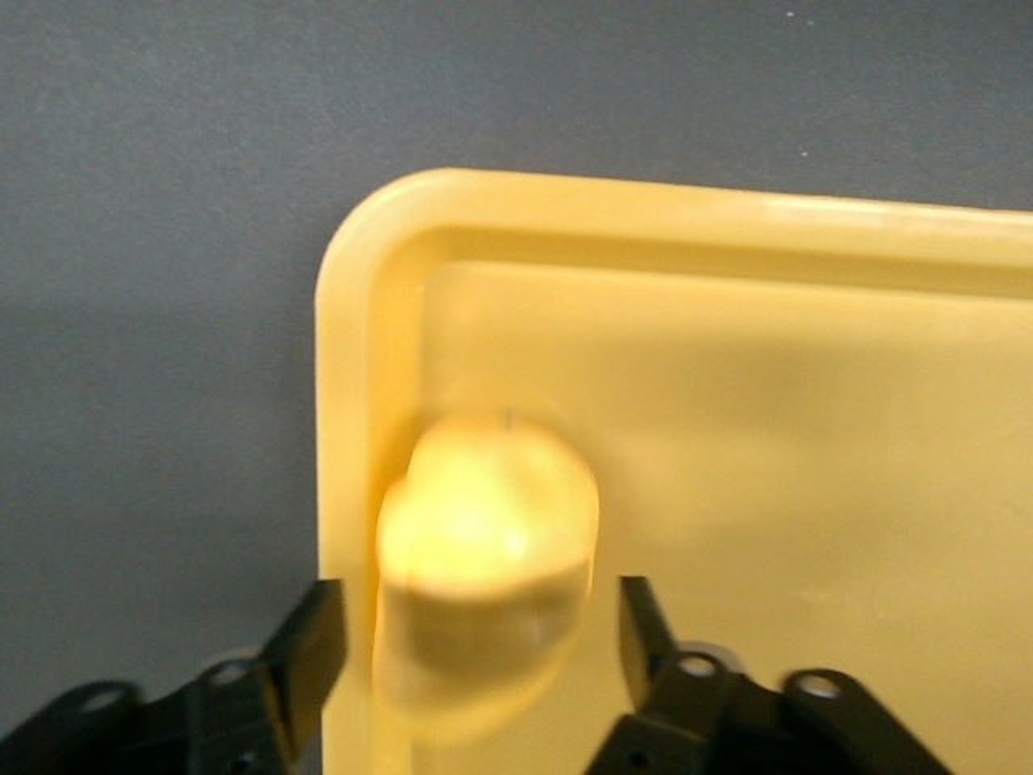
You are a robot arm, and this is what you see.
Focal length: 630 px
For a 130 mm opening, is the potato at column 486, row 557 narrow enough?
yep

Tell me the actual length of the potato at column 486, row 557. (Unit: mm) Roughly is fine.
90 mm

